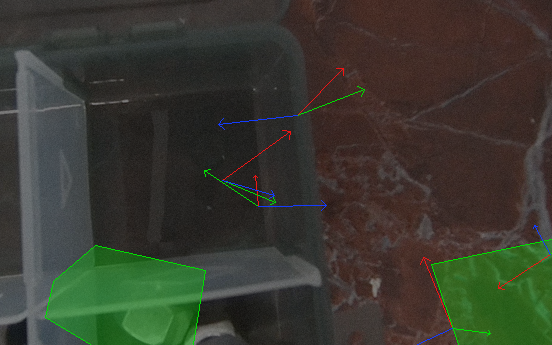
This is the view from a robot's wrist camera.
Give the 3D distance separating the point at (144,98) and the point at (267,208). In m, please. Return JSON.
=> {"value_m": 0.062}
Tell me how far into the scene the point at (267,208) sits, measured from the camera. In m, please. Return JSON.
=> {"value_m": 0.159}
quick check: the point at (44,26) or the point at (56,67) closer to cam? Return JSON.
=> {"value": "point at (56,67)"}
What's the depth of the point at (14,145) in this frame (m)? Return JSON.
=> {"value_m": 0.143}
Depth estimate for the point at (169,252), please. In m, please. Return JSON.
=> {"value_m": 0.153}
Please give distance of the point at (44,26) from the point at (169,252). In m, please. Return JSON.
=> {"value_m": 0.098}
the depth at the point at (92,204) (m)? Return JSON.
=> {"value_m": 0.147}
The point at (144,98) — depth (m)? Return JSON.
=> {"value_m": 0.151}
